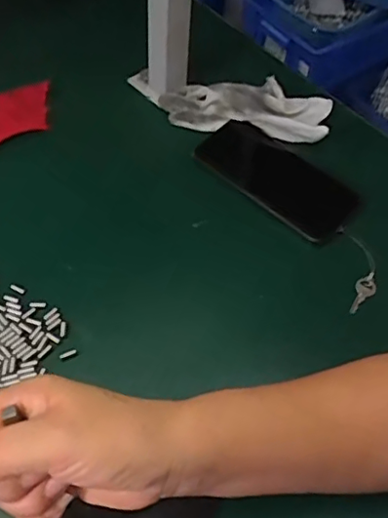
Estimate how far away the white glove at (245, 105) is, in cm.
59.5
